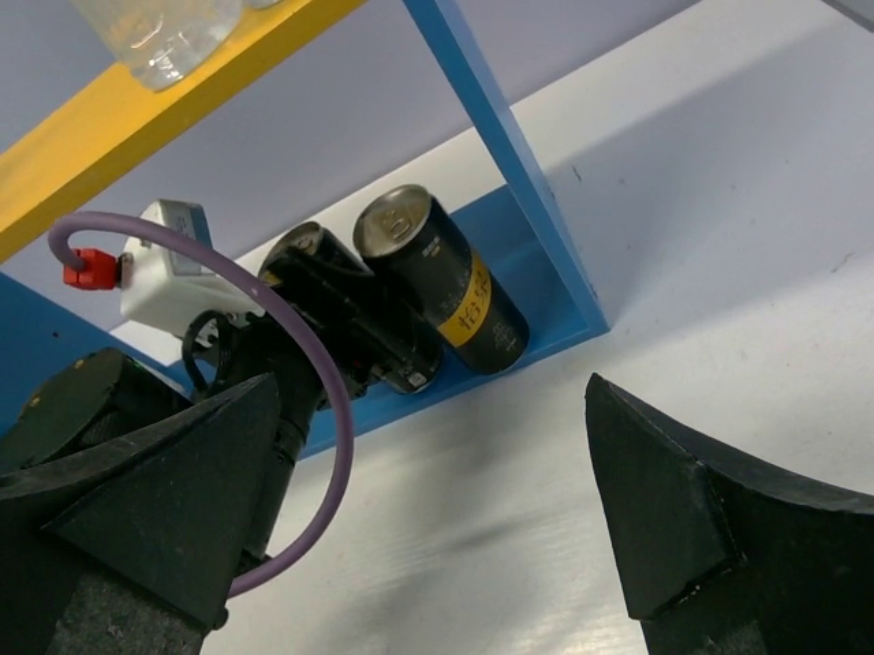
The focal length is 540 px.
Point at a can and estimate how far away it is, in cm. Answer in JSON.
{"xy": [407, 239], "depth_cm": 29.1}
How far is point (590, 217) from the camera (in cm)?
45.1
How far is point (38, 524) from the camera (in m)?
0.07
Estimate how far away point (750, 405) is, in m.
0.31
